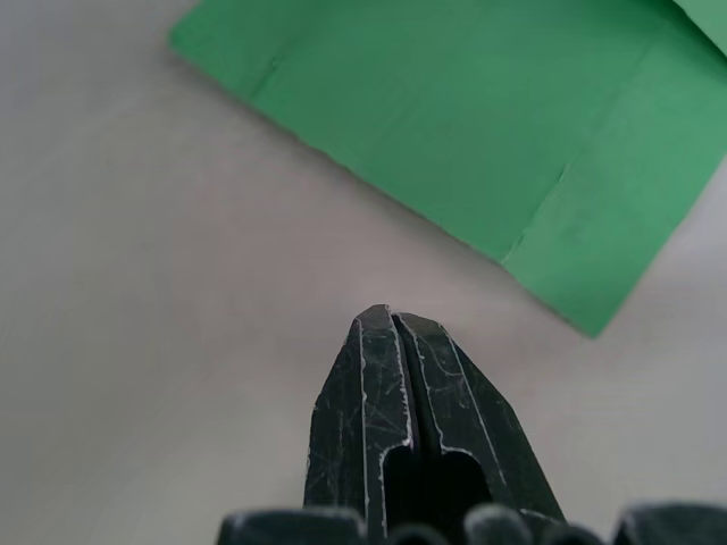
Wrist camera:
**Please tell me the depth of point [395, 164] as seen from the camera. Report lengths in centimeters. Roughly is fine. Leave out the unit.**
12

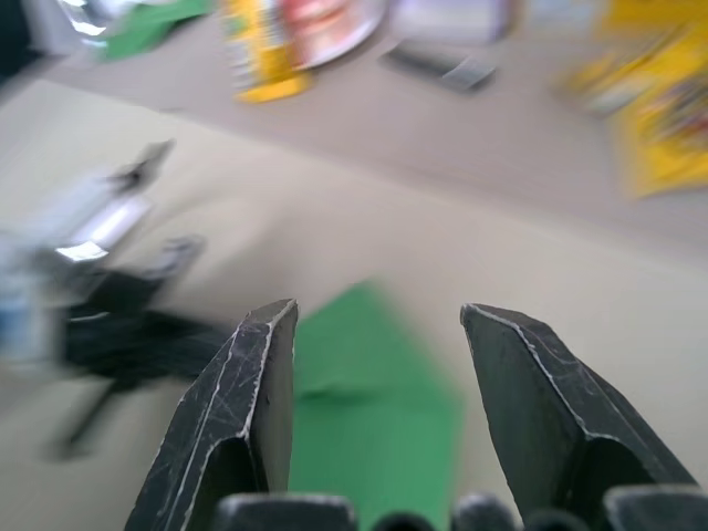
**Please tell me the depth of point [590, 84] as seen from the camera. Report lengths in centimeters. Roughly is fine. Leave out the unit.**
29

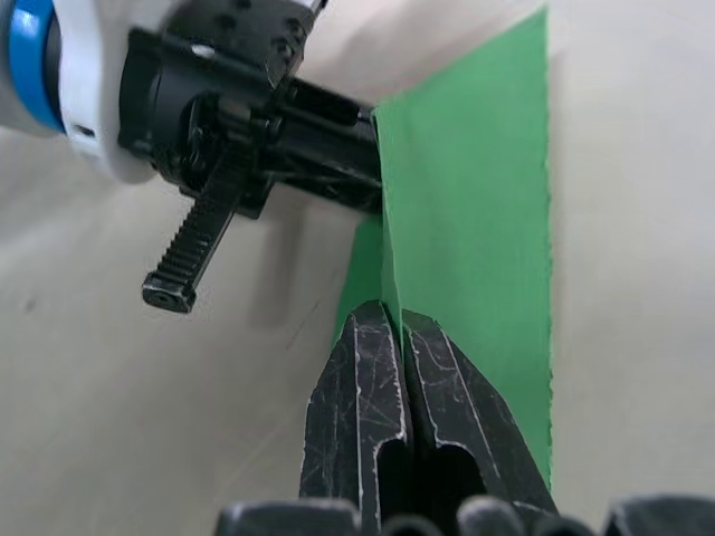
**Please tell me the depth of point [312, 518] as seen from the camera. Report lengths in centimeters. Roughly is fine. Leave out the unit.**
5

